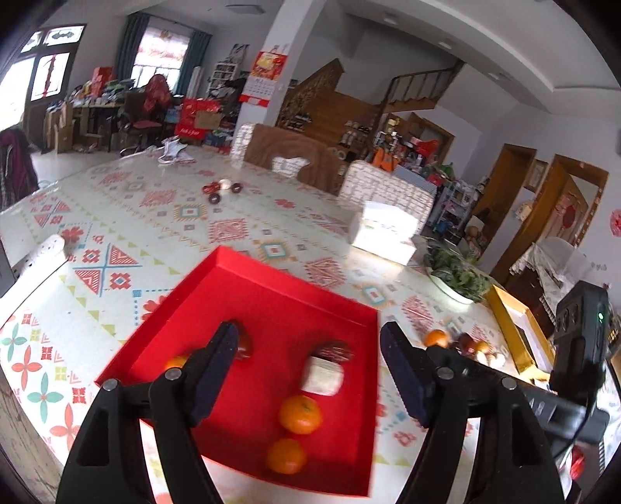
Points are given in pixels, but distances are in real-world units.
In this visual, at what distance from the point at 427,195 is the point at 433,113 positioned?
4210 mm

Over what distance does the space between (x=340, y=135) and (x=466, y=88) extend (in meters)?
2.62

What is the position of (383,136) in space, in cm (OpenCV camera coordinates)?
(89.1, -152.3, 252.2)

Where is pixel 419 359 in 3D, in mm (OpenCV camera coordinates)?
(43, 38, 81)

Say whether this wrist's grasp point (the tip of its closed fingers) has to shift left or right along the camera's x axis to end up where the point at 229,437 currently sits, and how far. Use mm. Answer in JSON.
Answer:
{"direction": "left", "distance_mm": 67}

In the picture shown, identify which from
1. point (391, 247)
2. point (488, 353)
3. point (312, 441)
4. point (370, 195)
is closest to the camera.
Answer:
point (312, 441)

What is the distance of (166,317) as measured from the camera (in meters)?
0.21

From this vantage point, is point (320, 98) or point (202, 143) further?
point (320, 98)

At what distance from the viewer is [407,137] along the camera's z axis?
283.8 centimetres

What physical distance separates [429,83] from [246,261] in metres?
5.33

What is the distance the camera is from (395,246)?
1.616 feet

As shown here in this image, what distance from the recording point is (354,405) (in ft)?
0.71

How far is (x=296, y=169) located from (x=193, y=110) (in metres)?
2.14

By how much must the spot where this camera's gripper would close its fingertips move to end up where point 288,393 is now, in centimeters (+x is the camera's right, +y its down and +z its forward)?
(-2.1, 9.4, 7.6)

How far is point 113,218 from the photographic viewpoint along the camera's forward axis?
0.31 metres

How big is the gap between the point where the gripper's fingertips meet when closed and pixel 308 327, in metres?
0.16

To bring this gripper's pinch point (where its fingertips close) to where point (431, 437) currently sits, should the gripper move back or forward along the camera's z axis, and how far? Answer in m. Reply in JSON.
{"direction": "back", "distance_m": 0.085}

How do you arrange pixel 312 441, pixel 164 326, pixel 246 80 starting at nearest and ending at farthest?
pixel 312 441
pixel 164 326
pixel 246 80

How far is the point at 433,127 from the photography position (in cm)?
370.4

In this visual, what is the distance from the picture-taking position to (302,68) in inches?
152.64

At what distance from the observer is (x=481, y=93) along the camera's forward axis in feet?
8.40

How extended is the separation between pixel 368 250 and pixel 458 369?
39.4 centimetres

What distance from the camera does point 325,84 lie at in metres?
3.65

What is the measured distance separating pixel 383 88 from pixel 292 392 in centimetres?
541.4

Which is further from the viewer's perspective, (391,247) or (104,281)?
(391,247)

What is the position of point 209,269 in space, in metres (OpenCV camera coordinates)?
(-0.133, 0.010, 0.294)

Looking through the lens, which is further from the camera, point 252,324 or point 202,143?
point 202,143
